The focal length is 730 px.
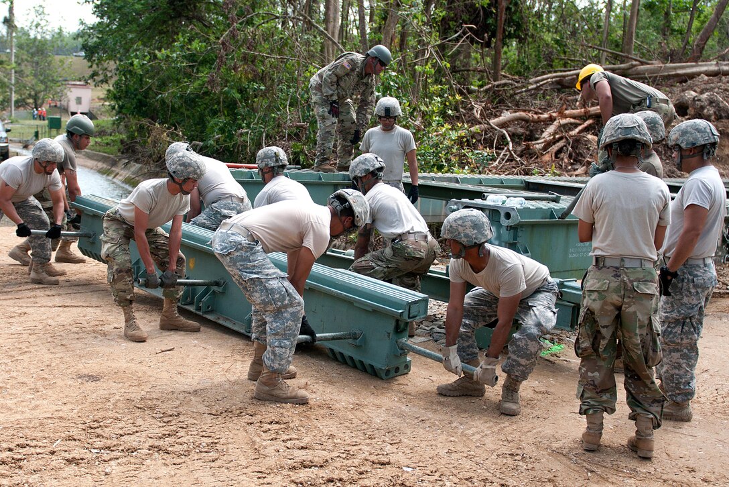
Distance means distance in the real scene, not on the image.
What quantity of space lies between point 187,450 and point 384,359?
5.72 ft

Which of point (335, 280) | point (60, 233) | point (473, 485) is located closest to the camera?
point (473, 485)

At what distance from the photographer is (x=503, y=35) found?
18.7m

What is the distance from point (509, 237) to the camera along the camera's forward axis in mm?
6102

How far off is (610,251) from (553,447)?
1232mm

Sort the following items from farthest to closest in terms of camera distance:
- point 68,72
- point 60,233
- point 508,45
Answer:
point 68,72
point 508,45
point 60,233

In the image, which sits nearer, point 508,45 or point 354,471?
point 354,471

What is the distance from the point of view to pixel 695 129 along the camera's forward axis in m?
4.61

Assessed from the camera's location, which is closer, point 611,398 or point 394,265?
point 611,398

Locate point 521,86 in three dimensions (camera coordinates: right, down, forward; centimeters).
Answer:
(357, -357, 1656)

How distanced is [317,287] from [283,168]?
68.1 inches

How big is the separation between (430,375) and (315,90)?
16.2 ft

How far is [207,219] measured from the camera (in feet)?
24.3

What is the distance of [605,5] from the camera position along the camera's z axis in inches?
984

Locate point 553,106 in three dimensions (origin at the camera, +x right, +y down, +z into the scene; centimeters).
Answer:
(413, -299, 1591)

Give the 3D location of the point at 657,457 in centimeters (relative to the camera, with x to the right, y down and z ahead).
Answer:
(173, 126, 429)

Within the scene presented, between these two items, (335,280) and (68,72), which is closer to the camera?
(335,280)

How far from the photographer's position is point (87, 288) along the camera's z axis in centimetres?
806

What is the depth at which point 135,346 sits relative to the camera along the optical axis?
6.01 m

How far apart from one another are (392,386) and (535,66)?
15.5 m

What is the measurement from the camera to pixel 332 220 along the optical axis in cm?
456

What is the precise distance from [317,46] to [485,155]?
477cm

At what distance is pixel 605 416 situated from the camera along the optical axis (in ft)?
16.2
